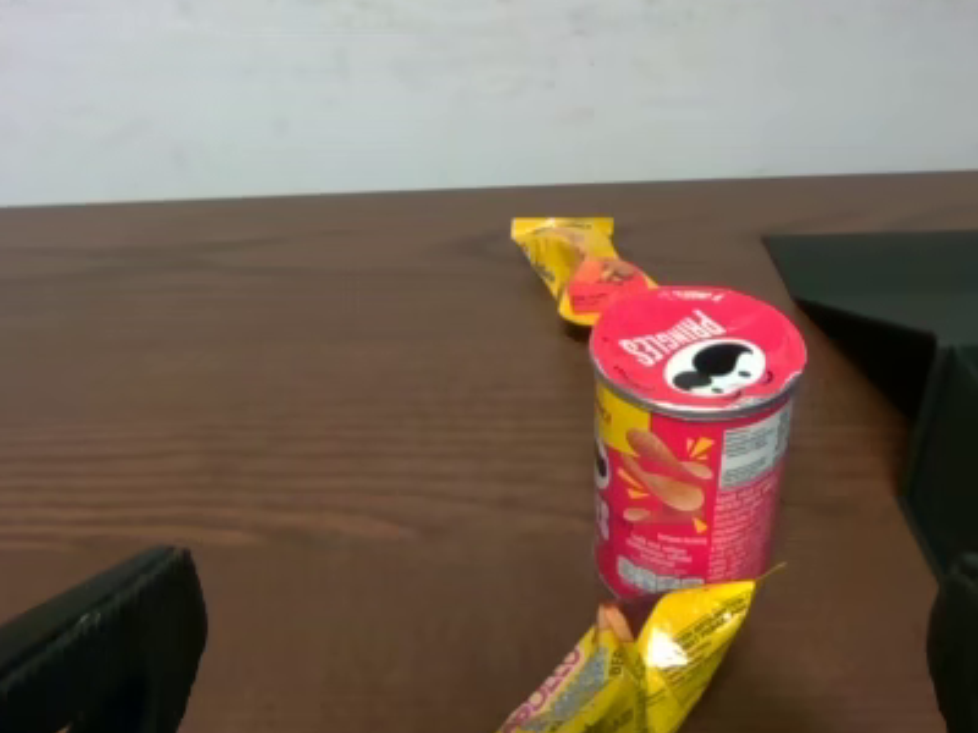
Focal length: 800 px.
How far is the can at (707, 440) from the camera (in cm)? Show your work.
Real size ≈ 5.9 cm
Opposite edges: (597, 443), (788, 438)
Size in the image = √((788 − 597)² + (443 − 438)²) = 191 px
Distance = focal length × real size / size in the image = 800 × 5.9 / 191 = 24.7 cm
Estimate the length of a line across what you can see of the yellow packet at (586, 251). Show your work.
Real size ≈ 4.9 cm
Opposite edges: (544, 279), (612, 236)
Size in the image = √((612 − 544)² + (279 − 236)²) = 80 px
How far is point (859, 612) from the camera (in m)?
0.287
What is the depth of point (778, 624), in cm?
28.3
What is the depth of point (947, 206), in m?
0.576
